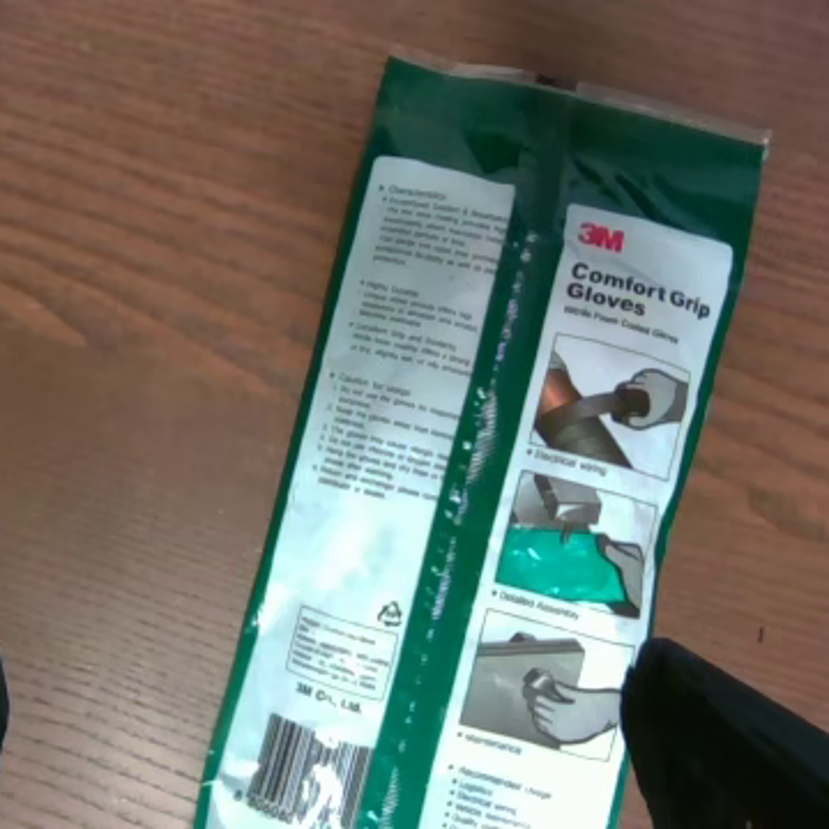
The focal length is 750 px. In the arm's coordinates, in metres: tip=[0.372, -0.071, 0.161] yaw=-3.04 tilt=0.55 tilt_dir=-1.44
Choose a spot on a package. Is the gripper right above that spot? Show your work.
Package: pixel (549, 229)
Going straight down, the gripper lands at: (314, 560)
Offset right in the picture ≈ 0.080 m
Offset up in the picture ≈ 0.113 m
Picture right, in the arm's axes = (cos(yaw), sin(yaw)) = (cos(-3.04), sin(-3.04)) = (-0.995, -0.101)
Picture up, in the arm's axes = (-sin(yaw), cos(yaw)) = (0.101, -0.995)
Move = offset right × picture right + offset up × picture up = 0.080 × (-0.995, -0.101) + 0.113 × (0.101, -0.995) = (-0.068, -0.121) m
Goal = tip + move = (0.372, -0.071) + (-0.068, -0.121) = (0.304, -0.192) m
Length of the move = √((-0.068)² + (-0.121)²) = 0.139 m
Lined up (within 0.02 m)? 0.139 ≥ 0.02, so no
